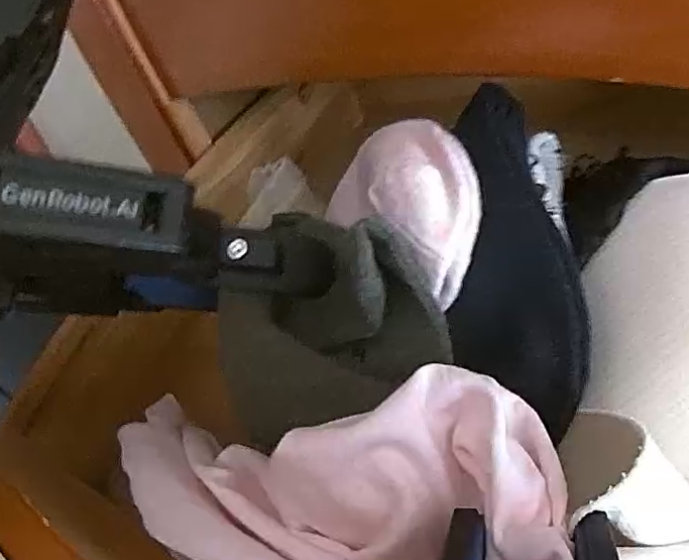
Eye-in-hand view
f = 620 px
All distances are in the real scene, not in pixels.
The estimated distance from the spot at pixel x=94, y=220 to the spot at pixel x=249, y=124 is 8.5 inches.
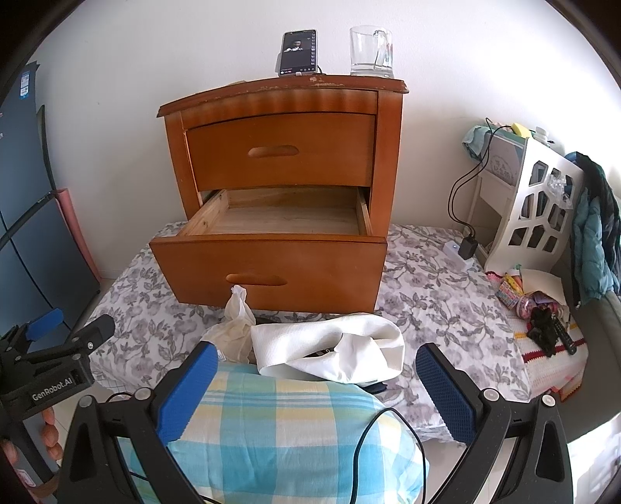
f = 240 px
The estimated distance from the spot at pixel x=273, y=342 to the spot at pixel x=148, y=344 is 15.5 inches.
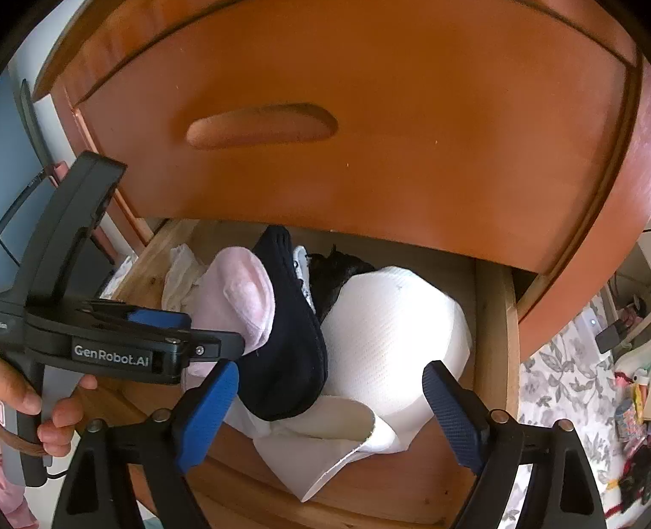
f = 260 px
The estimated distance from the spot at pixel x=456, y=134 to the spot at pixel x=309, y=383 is 5.8 inches.
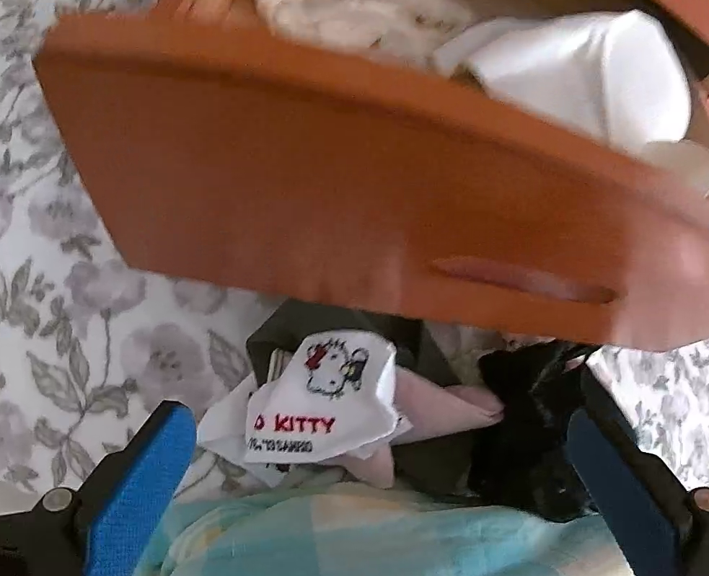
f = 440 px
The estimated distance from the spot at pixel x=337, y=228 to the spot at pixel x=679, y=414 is 20.2 inches.
